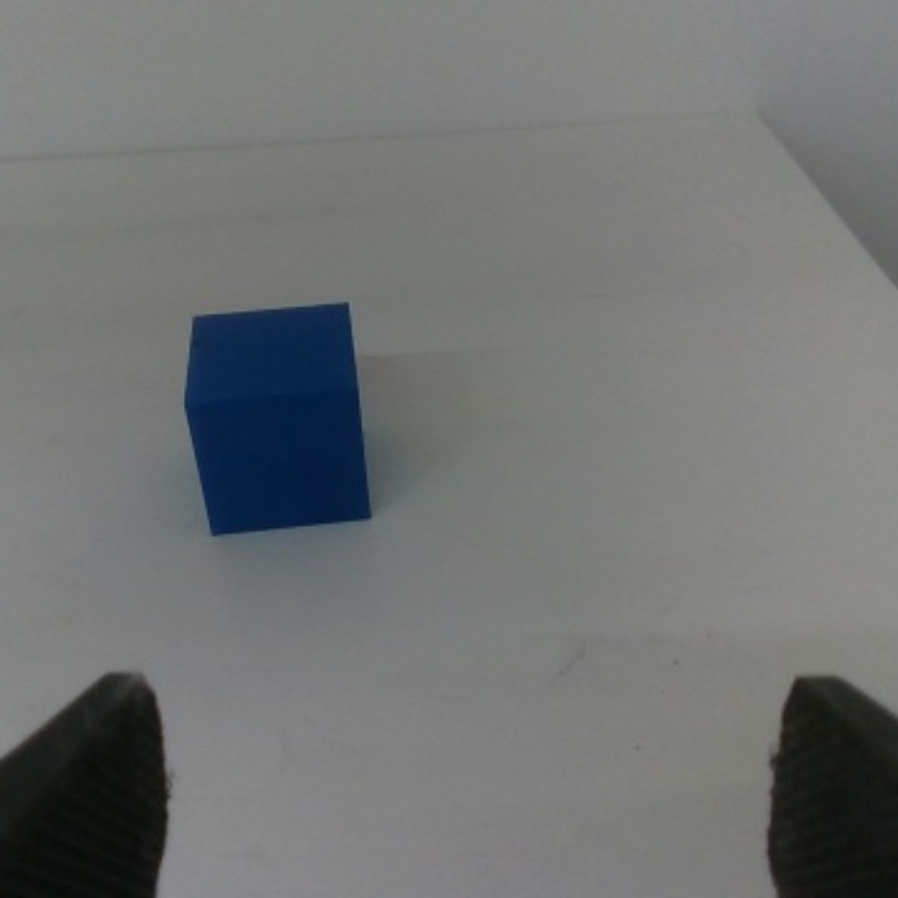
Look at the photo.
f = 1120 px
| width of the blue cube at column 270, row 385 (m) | 0.050 |
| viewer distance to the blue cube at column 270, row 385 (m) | 0.328 |
